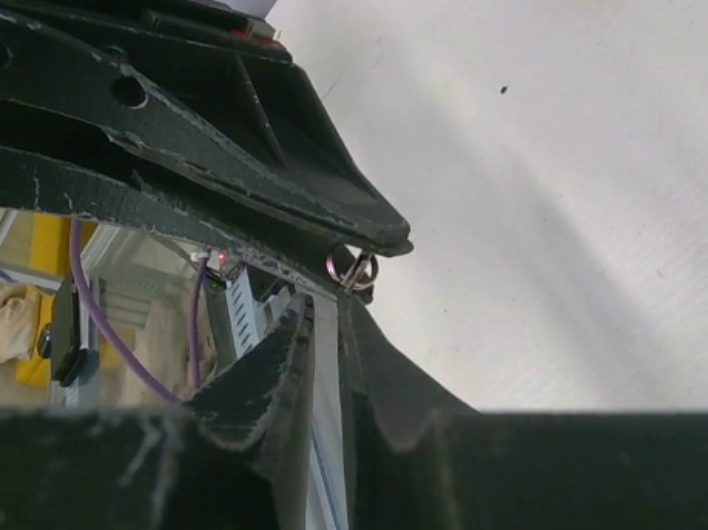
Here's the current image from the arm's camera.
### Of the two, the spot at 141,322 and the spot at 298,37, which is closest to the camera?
The spot at 298,37

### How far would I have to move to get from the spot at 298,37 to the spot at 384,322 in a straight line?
Approximately 335 mm

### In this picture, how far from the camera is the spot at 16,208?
Approximately 164 mm

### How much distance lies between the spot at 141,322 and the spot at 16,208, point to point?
Approximately 960 mm

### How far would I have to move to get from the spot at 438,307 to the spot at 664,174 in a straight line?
Approximately 134 mm

